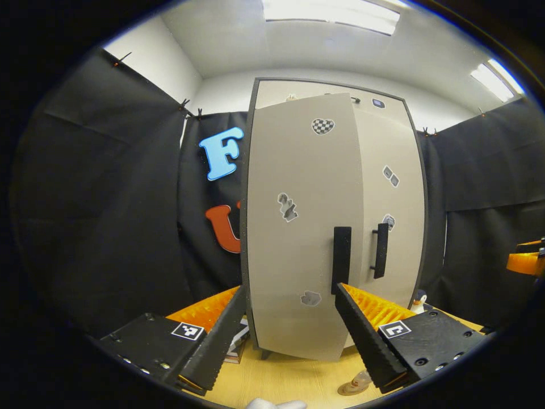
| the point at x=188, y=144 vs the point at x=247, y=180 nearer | point at x=247, y=180 |
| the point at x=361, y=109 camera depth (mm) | 412 |
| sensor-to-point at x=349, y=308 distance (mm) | 102 |
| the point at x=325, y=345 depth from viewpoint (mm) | 322 |
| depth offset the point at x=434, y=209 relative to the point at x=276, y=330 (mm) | 519 |
